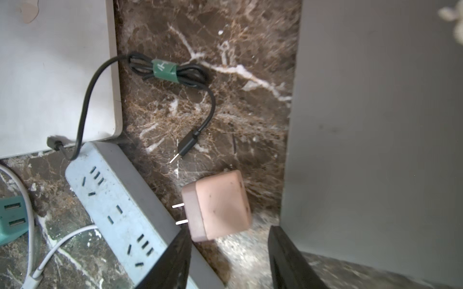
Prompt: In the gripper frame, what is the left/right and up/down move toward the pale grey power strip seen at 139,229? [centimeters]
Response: 7.4 centimeters left / 2.8 centimeters down

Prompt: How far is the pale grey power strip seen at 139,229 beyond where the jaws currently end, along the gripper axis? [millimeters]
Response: 25 millimeters

